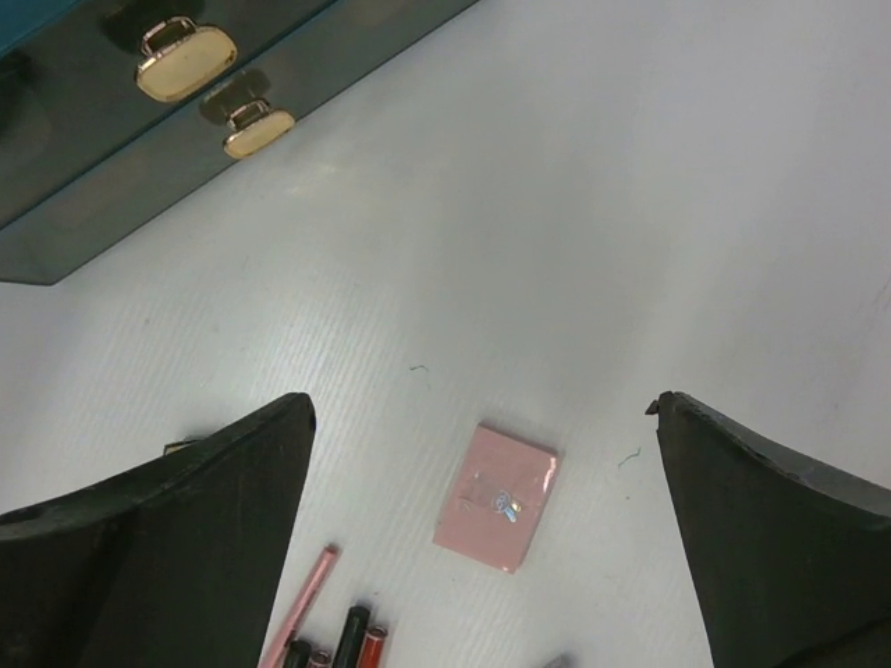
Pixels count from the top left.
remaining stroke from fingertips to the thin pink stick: 1.4 inches
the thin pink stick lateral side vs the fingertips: Left
